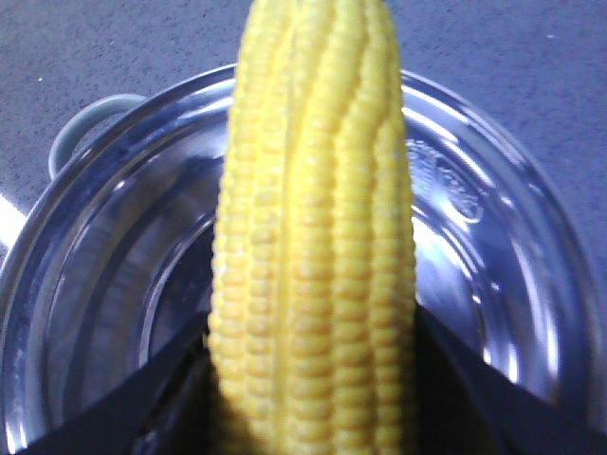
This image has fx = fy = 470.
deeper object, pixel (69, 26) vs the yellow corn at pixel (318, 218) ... pixel (69, 26)
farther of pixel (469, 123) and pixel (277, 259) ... pixel (469, 123)
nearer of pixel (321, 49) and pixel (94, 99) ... pixel (321, 49)
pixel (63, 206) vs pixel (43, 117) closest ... pixel (63, 206)
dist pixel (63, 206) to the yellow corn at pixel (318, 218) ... 177 millimetres
